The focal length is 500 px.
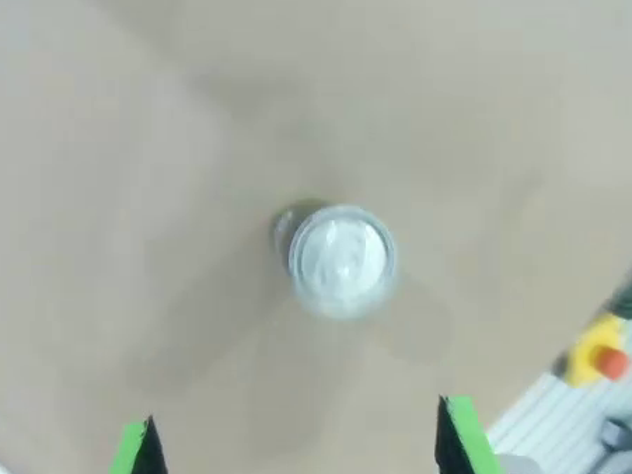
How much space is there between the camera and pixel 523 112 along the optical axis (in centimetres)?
41.1

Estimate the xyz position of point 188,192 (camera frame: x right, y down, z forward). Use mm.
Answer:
(-95, -34, 371)

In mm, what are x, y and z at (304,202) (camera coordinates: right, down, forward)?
(-8, -27, 388)

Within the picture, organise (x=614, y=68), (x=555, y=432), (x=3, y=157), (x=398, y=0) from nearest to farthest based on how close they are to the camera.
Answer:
(x=3, y=157)
(x=398, y=0)
(x=614, y=68)
(x=555, y=432)

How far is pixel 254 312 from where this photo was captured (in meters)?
0.391

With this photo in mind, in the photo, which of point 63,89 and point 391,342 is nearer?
point 63,89

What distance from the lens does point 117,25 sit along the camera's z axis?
1.135 ft

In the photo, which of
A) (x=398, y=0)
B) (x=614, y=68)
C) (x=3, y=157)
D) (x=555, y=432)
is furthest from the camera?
(x=555, y=432)

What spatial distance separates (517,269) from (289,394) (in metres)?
0.228

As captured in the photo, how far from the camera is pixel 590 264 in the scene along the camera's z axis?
17.42 inches

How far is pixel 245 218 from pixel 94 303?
137mm

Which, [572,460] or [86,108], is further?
[572,460]

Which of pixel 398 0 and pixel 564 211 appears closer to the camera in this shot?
pixel 398 0

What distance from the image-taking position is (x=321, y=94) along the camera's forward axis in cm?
38.0

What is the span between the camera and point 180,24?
35.4 cm

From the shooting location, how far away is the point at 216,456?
0.398 meters

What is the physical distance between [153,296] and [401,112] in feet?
0.794

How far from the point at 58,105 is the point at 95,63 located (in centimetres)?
4.3

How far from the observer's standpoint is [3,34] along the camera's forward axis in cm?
32.9

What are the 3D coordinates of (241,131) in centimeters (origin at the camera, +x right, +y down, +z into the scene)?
(-5.5, -8.0, 37.3)

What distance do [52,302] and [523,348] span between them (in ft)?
1.357

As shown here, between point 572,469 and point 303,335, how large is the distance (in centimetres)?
52.8

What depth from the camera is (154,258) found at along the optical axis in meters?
0.373
